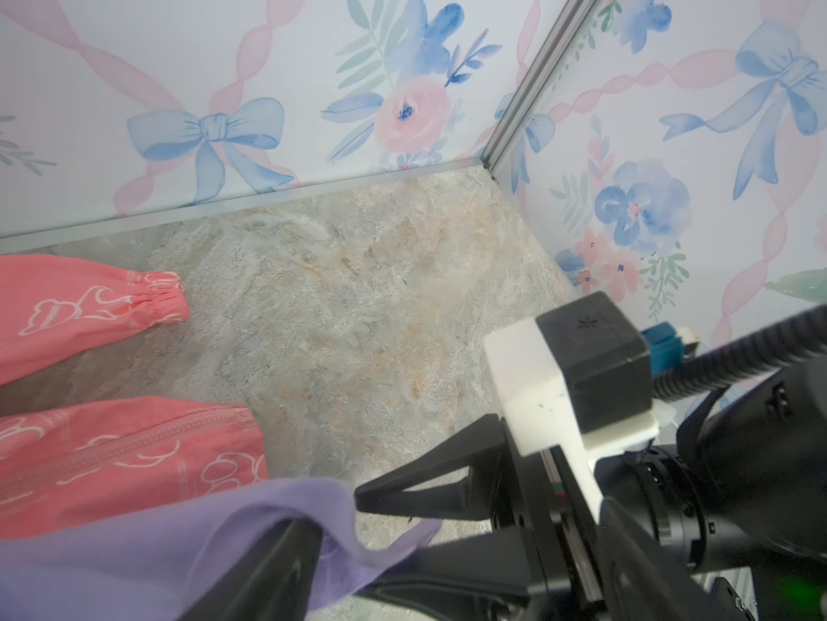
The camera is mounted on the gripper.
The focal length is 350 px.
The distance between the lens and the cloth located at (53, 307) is 26 cm.
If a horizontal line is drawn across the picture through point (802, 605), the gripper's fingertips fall above it.
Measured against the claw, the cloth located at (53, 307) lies left.
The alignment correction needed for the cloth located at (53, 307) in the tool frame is 30 cm left and 2 cm down.
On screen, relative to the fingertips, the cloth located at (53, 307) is higher.
